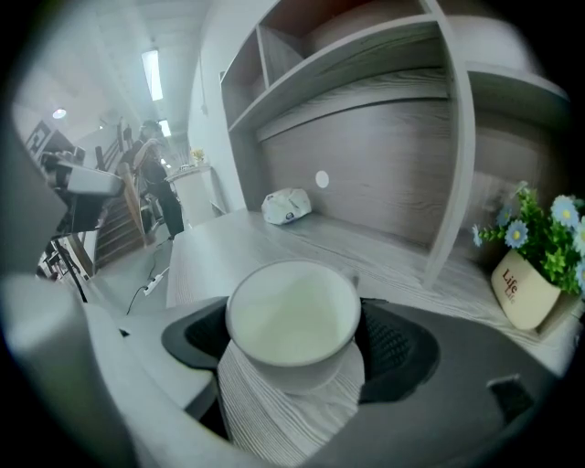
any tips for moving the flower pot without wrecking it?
hold the pot, not the flowers
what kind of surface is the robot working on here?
It's a light grey wood-grain desk with shelves built in above it.
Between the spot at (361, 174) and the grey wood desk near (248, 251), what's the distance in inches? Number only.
12.9
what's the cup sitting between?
the two black gripper fingers
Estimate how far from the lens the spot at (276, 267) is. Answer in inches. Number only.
3.7
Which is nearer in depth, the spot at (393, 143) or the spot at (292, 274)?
spot at (292, 274)
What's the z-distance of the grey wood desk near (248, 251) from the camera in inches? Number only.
12.6
